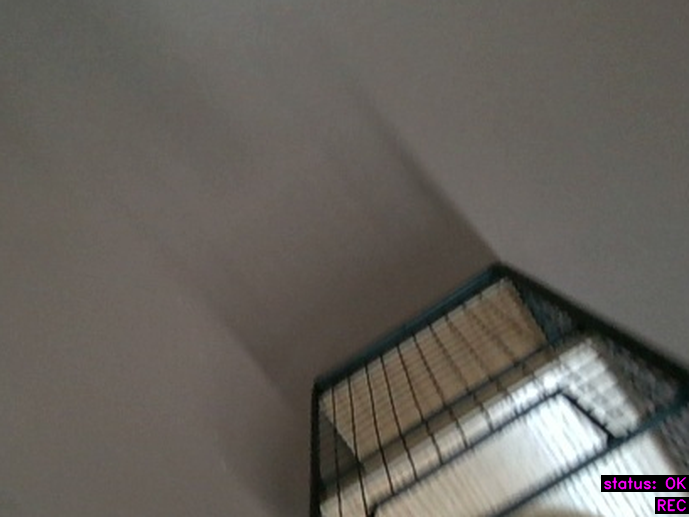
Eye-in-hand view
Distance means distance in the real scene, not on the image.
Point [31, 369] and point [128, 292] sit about 3.8 inches from each other.
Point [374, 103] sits 17.3 inches from the camera.
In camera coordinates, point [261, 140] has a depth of 17.3 inches.
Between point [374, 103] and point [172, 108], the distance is 5.2 inches.
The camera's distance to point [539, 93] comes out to 17.4 inches.
